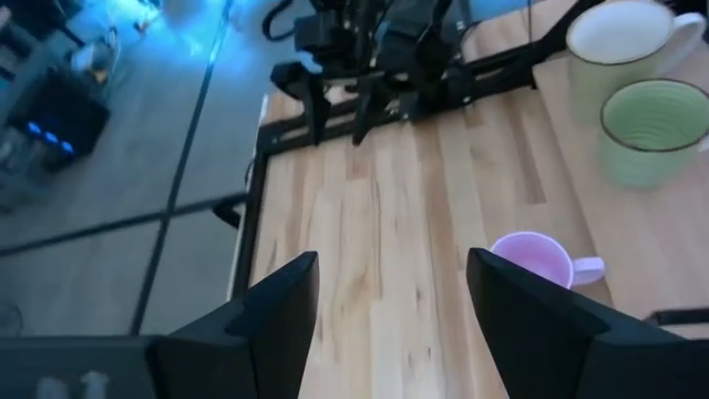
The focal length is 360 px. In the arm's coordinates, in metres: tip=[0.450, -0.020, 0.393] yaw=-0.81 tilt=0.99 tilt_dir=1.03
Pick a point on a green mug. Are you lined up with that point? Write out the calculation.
Green mug: pixel (656, 111)
Where the gripper would land if lowered straight down: (496, 394)
Gap right in the image ≈ 0.216 m
Gap up in the image ≈ 0.236 m
Image right, in the arm's axes = (cos(yaw), sin(yaw)) = (cos(-0.81), sin(-0.81)) = (0.689, -0.724)
Image up, in the arm's axes = (-sin(yaw), cos(yaw)) = (0.724, 0.689)
Move = gap right × image right + gap up × image up = 0.216 × (0.689, -0.724) + 0.236 × (0.724, 0.689) = (0.320, 0.006) m
Goal = tip + move = (0.450, -0.020) + (0.320, 0.006) = (0.770, -0.014) m
Distance to move = √(0.320² + 0.006²) = 0.320 m
Lined up (within 0.02 m)? 0.320 ≥ 0.02, so no
